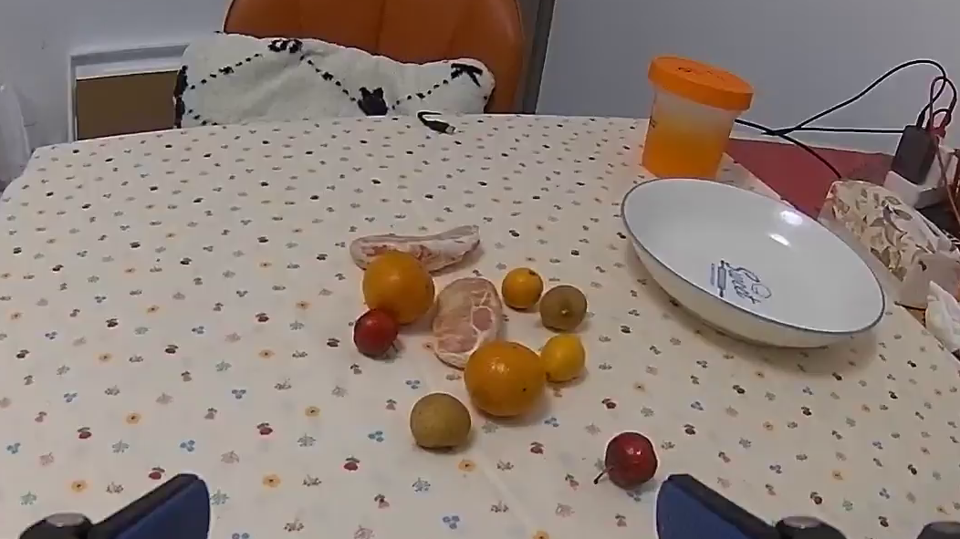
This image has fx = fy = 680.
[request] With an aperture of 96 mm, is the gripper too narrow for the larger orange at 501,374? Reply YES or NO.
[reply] NO.
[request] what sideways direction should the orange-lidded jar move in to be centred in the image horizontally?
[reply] Left.
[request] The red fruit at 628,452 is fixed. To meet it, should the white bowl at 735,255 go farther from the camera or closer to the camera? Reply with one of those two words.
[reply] Closer.
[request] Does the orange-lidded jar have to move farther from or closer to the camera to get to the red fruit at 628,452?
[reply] Closer.
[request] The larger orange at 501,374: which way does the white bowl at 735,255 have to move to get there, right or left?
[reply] Left.
